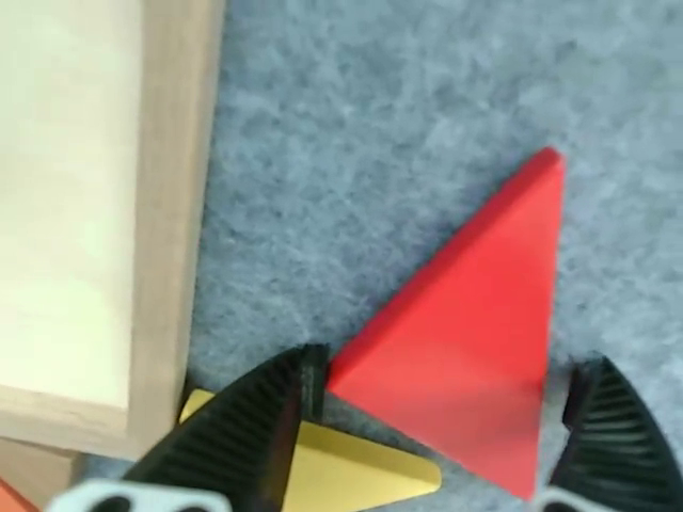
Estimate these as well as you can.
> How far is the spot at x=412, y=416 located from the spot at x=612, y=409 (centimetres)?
About 4.2 cm
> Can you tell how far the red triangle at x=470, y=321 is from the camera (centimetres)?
About 9.8 cm
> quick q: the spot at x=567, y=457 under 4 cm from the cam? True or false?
False
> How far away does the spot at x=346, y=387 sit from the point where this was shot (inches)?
About 4.3 in
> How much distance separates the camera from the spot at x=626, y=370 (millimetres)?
About 116 mm
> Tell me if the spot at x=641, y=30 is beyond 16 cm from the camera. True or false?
False
